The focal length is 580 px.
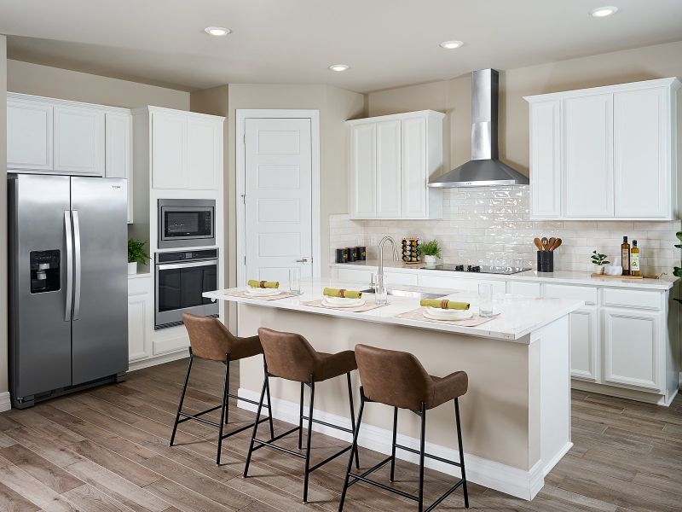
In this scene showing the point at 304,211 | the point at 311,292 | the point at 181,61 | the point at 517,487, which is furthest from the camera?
the point at 304,211

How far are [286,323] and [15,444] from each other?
1899mm

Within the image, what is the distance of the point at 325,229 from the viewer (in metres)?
6.32

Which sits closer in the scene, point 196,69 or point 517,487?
point 517,487

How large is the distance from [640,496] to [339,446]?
1.70 m

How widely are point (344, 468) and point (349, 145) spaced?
396cm

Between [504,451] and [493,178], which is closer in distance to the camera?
[504,451]

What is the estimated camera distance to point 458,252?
241 inches

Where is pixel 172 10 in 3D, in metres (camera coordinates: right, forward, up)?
(-1.15, 3.98, 1.67)

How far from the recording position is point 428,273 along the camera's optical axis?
18.3ft

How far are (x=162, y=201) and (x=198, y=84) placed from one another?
1445 mm

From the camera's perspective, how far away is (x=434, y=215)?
6070 millimetres

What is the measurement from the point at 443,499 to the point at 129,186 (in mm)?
4241

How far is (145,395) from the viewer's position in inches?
187

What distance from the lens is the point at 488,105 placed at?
5582mm

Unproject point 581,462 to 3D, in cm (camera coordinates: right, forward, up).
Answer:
(142, 344, -121)

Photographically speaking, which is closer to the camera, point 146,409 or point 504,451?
point 504,451

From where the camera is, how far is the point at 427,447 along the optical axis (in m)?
3.43

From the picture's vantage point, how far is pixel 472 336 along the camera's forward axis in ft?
10.6

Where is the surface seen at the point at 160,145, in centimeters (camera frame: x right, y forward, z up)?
(-173, 561, 106)

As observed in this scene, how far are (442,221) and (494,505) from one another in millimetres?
3672

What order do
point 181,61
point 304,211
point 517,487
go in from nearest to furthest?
point 517,487, point 181,61, point 304,211

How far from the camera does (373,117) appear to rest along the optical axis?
20.9 ft
